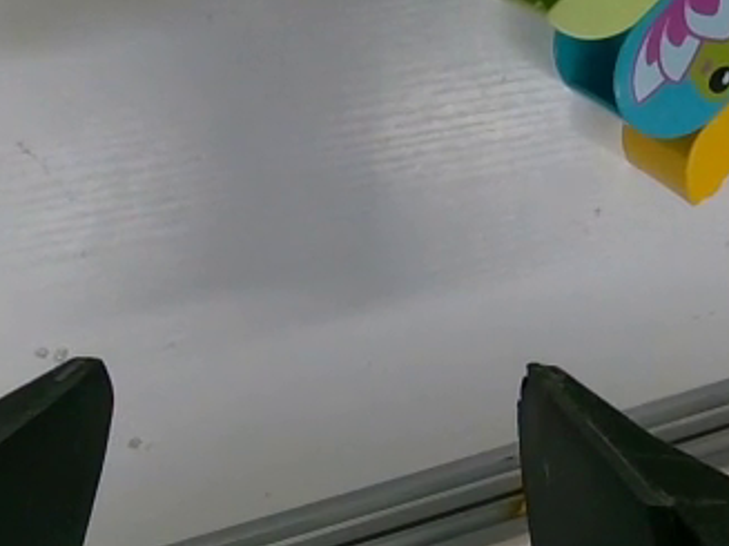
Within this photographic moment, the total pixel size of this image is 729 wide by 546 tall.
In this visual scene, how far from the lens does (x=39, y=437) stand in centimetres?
11.6

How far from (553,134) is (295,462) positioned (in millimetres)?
130

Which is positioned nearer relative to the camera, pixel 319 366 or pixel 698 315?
pixel 319 366

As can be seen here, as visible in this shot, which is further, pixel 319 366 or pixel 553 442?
pixel 319 366

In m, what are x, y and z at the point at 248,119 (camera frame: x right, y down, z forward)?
(-0.030, -0.039, 0.222)

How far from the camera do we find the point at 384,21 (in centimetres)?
22.1

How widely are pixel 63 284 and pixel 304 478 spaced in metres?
0.11

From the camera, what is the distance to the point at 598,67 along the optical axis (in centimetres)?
22.8

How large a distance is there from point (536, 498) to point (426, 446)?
0.17m

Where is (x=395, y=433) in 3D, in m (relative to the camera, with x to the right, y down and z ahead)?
(0.010, 0.053, 0.291)

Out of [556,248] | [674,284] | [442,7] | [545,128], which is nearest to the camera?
[442,7]

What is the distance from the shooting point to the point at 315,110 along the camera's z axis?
227mm

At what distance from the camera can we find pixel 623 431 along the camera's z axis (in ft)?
0.36

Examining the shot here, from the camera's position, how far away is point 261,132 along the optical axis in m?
0.23

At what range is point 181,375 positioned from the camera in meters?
0.25

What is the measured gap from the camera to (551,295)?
0.28 m

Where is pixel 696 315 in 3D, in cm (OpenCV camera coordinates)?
(11.6, 1.5, 30.9)

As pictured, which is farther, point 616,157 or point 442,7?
point 616,157

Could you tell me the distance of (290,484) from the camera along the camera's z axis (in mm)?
287

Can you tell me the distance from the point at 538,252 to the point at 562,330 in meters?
0.03

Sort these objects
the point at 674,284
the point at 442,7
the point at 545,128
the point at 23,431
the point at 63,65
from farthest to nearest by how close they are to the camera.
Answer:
1. the point at 674,284
2. the point at 545,128
3. the point at 442,7
4. the point at 63,65
5. the point at 23,431

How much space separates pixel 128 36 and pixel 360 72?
5.9 centimetres

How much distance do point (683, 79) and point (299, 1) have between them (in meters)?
0.10
